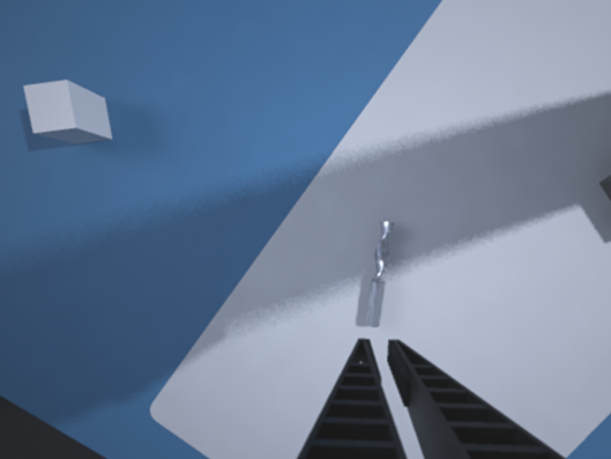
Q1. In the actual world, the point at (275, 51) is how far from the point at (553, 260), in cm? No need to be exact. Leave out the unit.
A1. 29

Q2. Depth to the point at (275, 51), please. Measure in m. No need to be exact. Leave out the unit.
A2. 0.24

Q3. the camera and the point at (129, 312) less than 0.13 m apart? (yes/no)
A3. no

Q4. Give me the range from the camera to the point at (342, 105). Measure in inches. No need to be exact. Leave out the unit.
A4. 9

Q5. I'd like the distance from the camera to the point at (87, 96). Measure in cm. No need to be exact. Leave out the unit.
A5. 24

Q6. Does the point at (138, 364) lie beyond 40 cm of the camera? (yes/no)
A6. no

